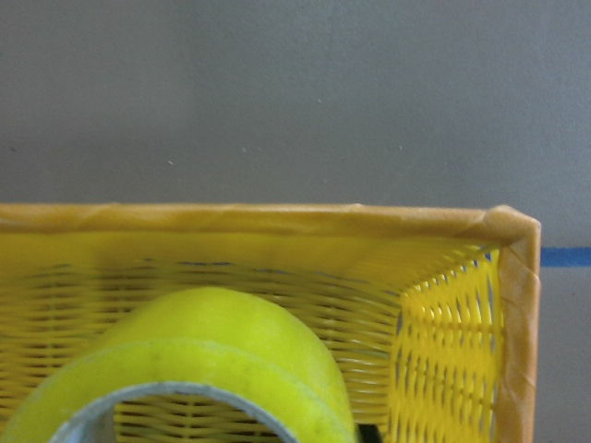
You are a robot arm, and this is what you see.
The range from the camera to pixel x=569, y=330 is 22.0 cm.
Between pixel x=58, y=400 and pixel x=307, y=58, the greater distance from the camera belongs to pixel x=307, y=58.
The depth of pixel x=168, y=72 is 22.0 cm.
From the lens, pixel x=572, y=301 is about 21.9 cm away.
